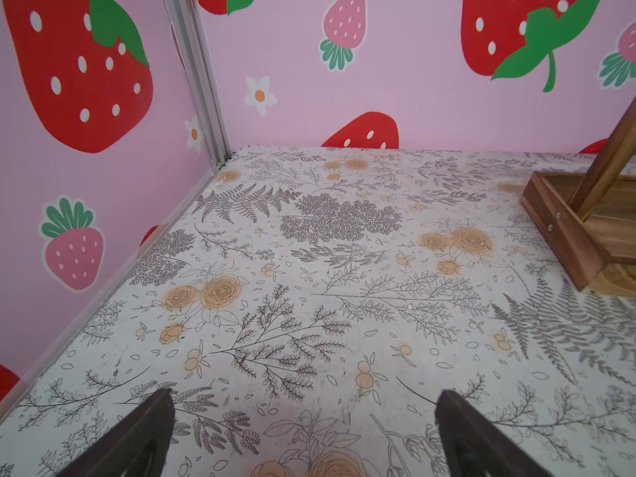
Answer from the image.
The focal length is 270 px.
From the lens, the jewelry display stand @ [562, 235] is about 26.3 centimeters away.
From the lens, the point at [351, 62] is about 44.8 centimeters away.
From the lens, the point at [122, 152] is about 33.7 centimeters away.
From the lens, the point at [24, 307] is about 24.3 centimeters away.
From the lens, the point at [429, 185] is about 36.7 centimeters away.
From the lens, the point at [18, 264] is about 23.8 centimeters away.
